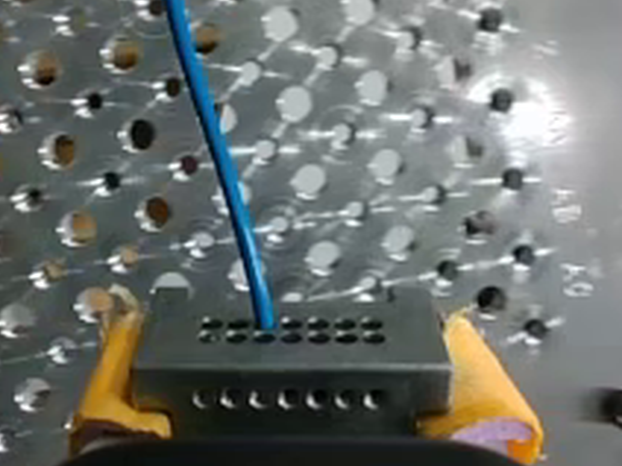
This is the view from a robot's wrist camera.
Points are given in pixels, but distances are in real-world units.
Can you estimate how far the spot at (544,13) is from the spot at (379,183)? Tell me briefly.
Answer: About 0.058 meters, straight-line.
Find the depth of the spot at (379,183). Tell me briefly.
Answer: Around 0.223 meters.
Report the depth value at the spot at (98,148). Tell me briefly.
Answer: Roughly 0.217 meters.
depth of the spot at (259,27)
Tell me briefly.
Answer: 0.215 meters.
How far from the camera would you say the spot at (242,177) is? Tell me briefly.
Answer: Approximately 0.220 meters.
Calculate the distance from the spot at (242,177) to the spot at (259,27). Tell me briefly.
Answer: That's roughly 0.037 meters.
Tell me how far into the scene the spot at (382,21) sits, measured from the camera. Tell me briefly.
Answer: 0.217 meters from the camera.
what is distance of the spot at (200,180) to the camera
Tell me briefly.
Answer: Maybe 0.220 meters.
